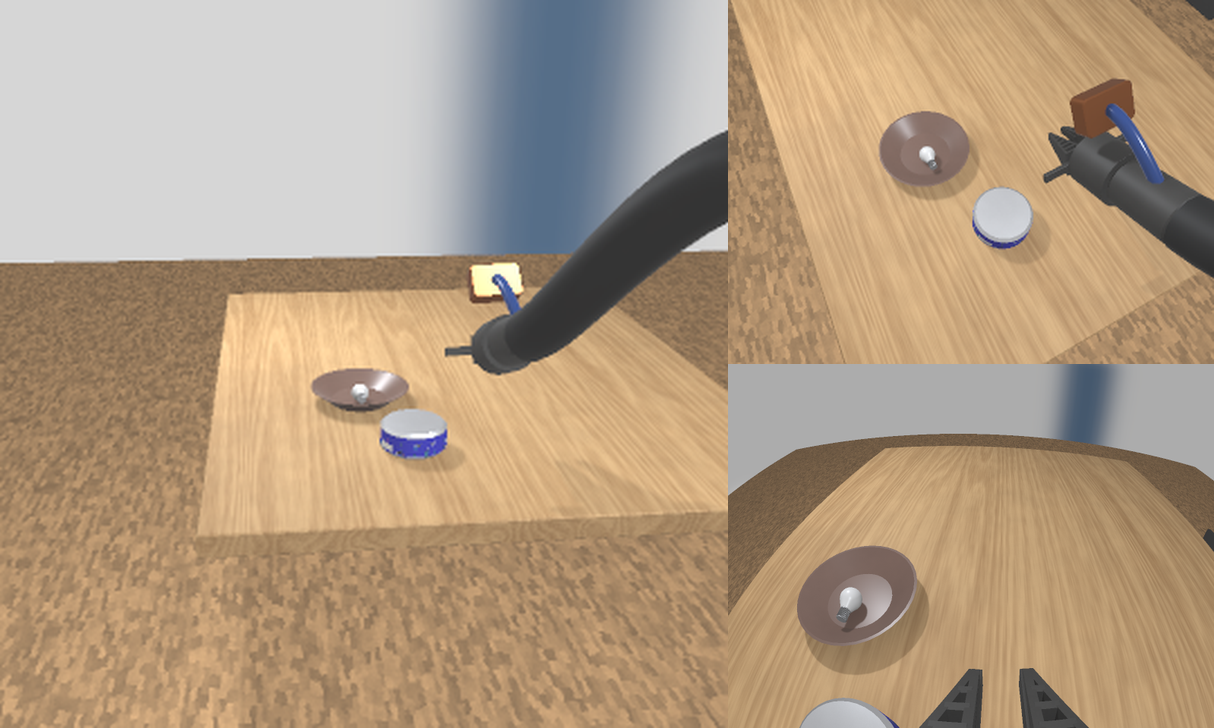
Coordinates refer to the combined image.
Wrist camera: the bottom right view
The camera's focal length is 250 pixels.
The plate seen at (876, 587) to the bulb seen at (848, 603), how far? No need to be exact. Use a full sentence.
The actual distance between the plate seen at (876, 587) and the bulb seen at (848, 603) is close to 5 centimetres.
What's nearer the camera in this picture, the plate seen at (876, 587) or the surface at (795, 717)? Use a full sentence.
Out of the plate seen at (876, 587) and the surface at (795, 717), closest to the camera is the surface at (795, 717).
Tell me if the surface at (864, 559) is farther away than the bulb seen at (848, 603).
Yes.
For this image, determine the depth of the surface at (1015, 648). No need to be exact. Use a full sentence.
Measured from the camera, the surface at (1015, 648) is 21 centimetres away.
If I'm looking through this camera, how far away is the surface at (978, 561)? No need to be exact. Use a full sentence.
The surface at (978, 561) lies at roughly 31 centimetres from the camera.
